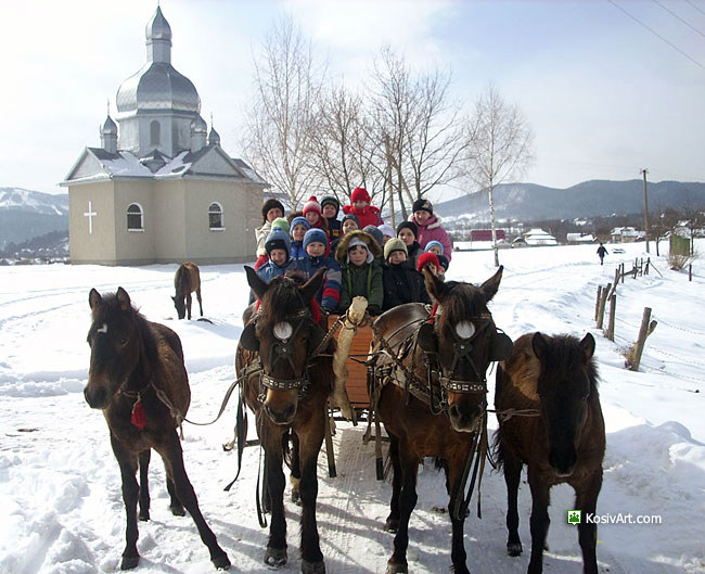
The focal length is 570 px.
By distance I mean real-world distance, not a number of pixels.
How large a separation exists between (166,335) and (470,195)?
29.4m

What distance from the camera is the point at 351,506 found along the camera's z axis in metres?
4.75

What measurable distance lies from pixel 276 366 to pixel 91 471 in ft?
8.92

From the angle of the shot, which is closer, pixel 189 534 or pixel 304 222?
pixel 189 534

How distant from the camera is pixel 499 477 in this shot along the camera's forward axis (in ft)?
17.8

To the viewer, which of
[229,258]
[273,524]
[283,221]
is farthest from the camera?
[229,258]

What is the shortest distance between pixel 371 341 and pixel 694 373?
10.2 m

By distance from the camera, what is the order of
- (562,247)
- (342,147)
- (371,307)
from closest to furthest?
(371,307), (342,147), (562,247)

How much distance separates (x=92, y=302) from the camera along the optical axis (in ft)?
12.1

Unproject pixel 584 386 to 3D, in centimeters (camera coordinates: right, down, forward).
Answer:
(136, 59, 334)

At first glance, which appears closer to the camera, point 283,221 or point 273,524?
point 273,524

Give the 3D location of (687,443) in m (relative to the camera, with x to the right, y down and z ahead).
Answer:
(2.89, 1.35, 4.90)

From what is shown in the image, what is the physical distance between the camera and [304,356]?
372 centimetres

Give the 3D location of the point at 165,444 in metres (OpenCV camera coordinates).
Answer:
(-1.29, 1.08, 3.91)

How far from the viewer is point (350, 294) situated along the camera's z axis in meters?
5.45

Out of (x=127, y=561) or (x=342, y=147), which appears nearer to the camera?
(x=127, y=561)

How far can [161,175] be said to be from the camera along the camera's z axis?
1246 inches

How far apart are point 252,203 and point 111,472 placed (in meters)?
25.2

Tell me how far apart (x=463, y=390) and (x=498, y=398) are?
1.24m

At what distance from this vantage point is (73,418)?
7035 millimetres

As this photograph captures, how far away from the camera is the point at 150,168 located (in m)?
32.8

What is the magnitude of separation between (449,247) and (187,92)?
31.7 metres

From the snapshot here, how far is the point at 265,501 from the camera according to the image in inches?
175
